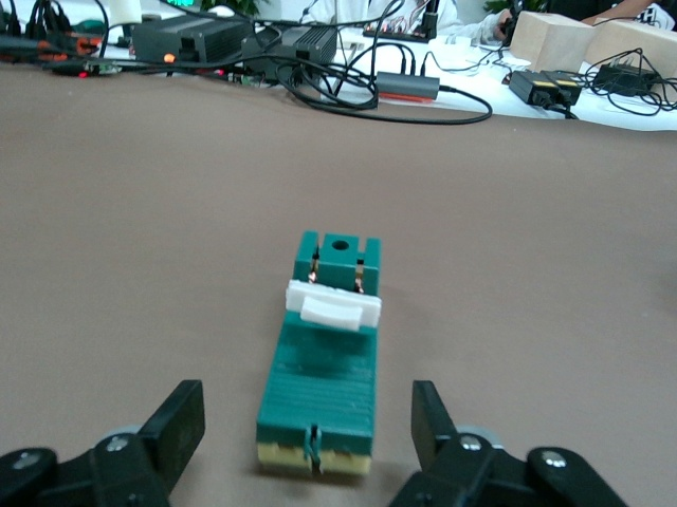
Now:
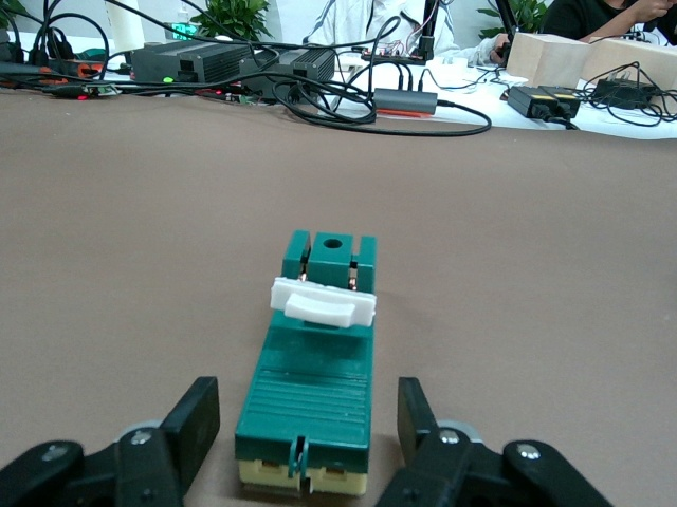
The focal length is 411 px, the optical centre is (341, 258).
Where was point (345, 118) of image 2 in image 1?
[347, 104]
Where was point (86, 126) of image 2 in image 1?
[89, 107]
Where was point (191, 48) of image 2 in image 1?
[192, 24]
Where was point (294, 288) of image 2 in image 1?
[308, 292]
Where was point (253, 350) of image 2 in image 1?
[265, 341]
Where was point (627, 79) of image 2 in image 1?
[630, 65]
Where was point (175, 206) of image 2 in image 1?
[184, 195]
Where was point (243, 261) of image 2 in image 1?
[252, 253]
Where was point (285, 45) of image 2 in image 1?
[286, 23]
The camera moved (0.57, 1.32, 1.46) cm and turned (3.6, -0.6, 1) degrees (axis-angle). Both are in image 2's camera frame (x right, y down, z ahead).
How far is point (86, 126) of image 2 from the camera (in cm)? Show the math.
In image 1: (89, 107)
Lens distortion: small
Without the rotation = (89, 107) rotated by (-3.6, 0.6, -1) degrees = (98, 141)
Parallax in y = 141 − 126 = 15 px
Pixels from centre = 141 − 258 = -117 px
Depth = (focal length × move down − pixels from centre × move ahead) ÷ parallax = (411 × 1.32 − (-117) × 1.46) ÷ 15 = (542.52 − (-170.82)) ÷ 15 = 713.34 ÷ 15 = 47.6 cm
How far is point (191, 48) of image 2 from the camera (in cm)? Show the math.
In image 1: (192, 24)
Lens distortion: small
Without the rotation = (192, 24) rotated by (-3.6, 0.6, -1) degrees = (198, 60)
Parallax in y = 60 − 48 = 12 px
Pixels from centre = 60 − 258 = -198 px
Depth = (focal length × move down − pixels from centre × move ahead) ÷ parallax = (411 × 1.32 − (-198) × 1.46) ÷ 12 = (542.52 − (-289.08)) ÷ 12 = 831.6 ÷ 12 = 69.3 cm
